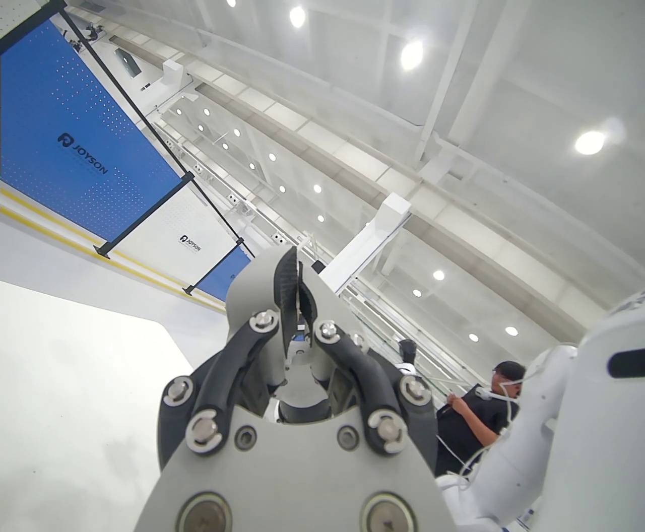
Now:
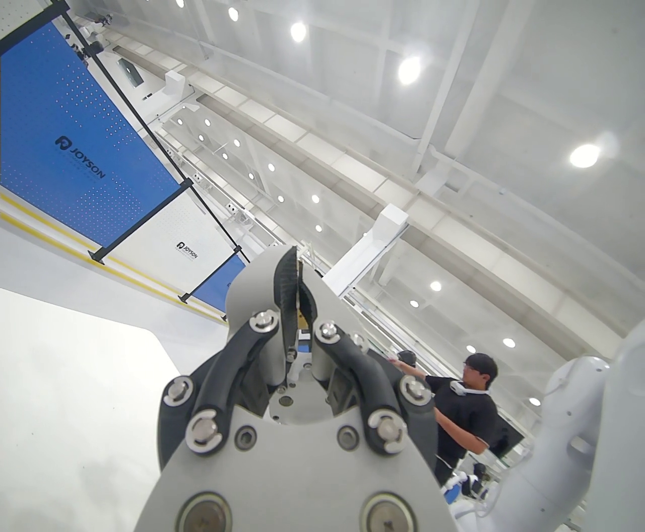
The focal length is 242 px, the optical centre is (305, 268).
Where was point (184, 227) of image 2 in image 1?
[186, 221]
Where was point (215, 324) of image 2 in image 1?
[219, 315]
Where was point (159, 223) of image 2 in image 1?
[163, 217]
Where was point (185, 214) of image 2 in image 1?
[187, 207]
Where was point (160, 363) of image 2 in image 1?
[169, 353]
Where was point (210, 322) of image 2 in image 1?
[215, 313]
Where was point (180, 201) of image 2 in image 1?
[181, 195]
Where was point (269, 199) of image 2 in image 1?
[270, 189]
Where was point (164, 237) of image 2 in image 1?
[167, 231]
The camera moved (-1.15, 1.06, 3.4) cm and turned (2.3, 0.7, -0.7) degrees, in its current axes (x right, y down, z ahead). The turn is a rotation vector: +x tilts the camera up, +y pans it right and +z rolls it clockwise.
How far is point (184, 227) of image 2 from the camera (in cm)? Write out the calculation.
Match in image 1: (186, 221)
Lens distortion: small
With the camera's turn undone = (186, 221) rotated by (-2.3, -0.7, 0.7) degrees = (184, 229)
Parallax in y = 229 − 227 = 2 px, too small to triangulate
Depth ≈ 260.6 cm
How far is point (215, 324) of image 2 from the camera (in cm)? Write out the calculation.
Match in image 1: (219, 315)
Lens distortion: small
With the camera's turn undone = (219, 315) rotated by (-2.3, -0.7, 0.7) degrees = (214, 324)
Parallax in x = 214 − 215 = -1 px, too small to triangulate
Depth ≈ 378.2 cm
